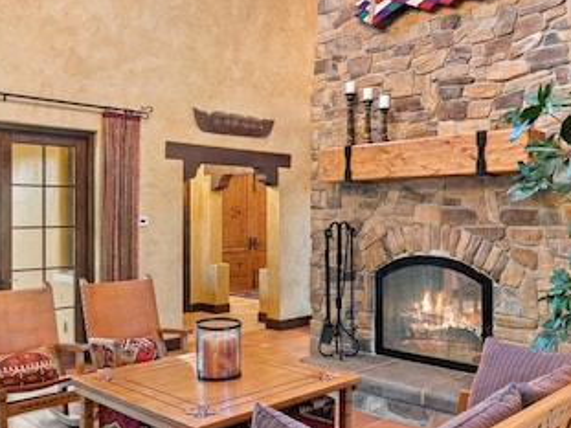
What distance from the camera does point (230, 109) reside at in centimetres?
699

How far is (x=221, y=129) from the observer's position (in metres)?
6.86

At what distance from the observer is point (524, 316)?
13.7 ft

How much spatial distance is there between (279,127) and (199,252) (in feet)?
10.4

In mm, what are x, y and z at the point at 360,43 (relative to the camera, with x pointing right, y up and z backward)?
(647, 1460, -5290)

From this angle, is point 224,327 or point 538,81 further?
point 538,81

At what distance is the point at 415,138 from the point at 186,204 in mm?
5819

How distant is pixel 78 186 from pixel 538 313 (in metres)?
4.16

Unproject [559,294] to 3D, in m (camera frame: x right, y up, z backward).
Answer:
(1.42, -0.42, -3.19)

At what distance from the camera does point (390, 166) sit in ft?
15.4

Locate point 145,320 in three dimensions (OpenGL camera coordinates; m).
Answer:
(-1.02, -0.78, -4.56)

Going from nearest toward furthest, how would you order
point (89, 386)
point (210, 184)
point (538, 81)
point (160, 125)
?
point (89, 386) → point (538, 81) → point (160, 125) → point (210, 184)

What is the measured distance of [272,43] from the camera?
7.44 m

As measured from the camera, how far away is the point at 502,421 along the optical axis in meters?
1.77

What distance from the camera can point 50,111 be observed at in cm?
558

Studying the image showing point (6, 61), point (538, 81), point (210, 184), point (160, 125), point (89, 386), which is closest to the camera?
point (89, 386)

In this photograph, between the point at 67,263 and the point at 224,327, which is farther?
the point at 67,263

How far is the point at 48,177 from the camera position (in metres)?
5.75

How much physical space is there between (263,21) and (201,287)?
4327 mm

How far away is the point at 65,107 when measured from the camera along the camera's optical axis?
18.6ft

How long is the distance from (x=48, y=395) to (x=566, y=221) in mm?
3445

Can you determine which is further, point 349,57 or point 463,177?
point 349,57

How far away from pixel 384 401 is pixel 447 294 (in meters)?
0.96
